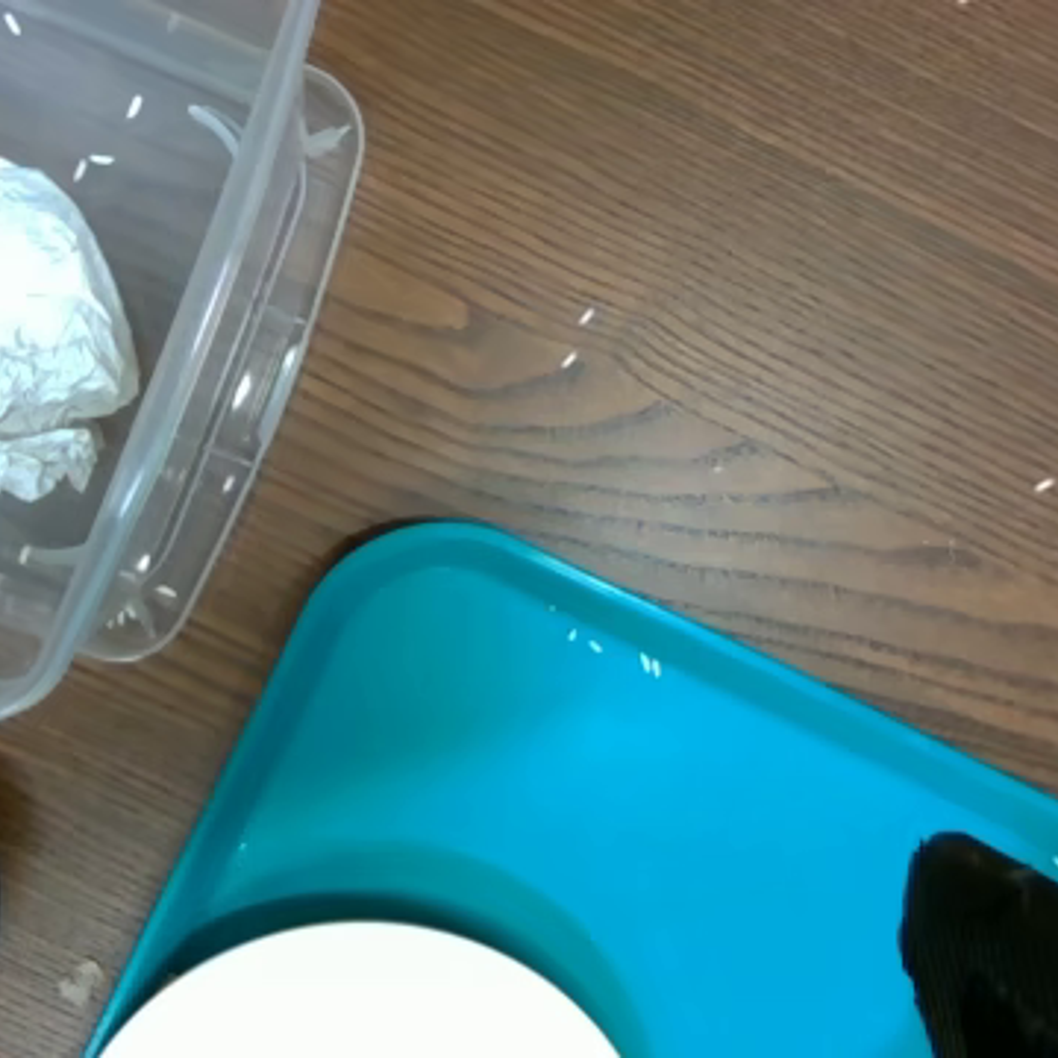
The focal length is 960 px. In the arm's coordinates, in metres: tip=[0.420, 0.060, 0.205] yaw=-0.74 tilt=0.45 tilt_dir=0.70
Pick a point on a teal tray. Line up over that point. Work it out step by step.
Teal tray: at (539, 774)
Going straight down, the gripper lands at: (408, 630)
Offset right in the image ≈ 0.042 m
Offset up in the image ≈ -0.047 m
Image right, in the arm's axes = (cos(yaw), sin(yaw)) = (cos(-0.74), sin(-0.74)) = (0.738, -0.674)
Image up, in the arm's axes = (-sin(yaw), cos(yaw)) = (0.674, 0.738)
Move = offset right * image right + offset up * image up = 0.042 * (0.738, -0.674) + (-0.047) * (0.674, 0.738) = (-0.001, -0.063) m
Goal = tip + move = (0.420, 0.060) + (-0.001, -0.063) = (0.419, -0.003) m
Length of the move = sqrt((-0.001)^2 + (-0.063)^2) = 0.063 m
Lined up already (within 0.02 m)? 0.063 >= 0.02, so no
